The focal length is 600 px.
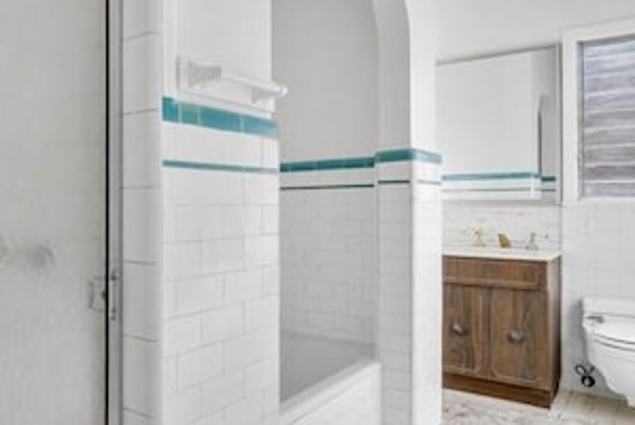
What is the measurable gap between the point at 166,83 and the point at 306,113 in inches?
67.5

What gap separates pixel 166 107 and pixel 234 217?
0.35 m

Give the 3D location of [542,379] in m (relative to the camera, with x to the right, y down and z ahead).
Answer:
(1.09, 0.83, 3.23)

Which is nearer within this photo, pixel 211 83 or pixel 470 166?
pixel 211 83

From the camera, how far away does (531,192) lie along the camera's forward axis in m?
3.61

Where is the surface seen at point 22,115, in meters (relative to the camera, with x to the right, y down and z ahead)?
(-0.57, -0.19, 1.08)

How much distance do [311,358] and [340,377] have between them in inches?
21.4

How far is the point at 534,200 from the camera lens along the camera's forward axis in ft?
11.9

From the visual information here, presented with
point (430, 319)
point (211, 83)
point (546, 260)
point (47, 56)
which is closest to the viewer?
point (47, 56)

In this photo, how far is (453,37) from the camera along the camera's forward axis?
12.4 ft

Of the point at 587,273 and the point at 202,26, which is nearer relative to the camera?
the point at 202,26

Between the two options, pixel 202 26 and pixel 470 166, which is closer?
pixel 202 26

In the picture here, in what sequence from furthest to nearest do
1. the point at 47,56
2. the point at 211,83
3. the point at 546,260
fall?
the point at 546,260 > the point at 211,83 > the point at 47,56

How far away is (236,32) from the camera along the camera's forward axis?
149 cm

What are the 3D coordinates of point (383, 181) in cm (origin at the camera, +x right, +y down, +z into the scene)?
(26, -13, 259)

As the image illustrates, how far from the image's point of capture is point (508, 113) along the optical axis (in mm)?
3616

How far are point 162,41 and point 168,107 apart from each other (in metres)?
0.14

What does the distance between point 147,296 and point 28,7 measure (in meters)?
0.63

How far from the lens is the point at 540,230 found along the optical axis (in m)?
3.60

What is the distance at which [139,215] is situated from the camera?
4.08 ft

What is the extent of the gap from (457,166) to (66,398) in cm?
298

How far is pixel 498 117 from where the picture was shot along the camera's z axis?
143 inches

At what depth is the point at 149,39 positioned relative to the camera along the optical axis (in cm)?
123
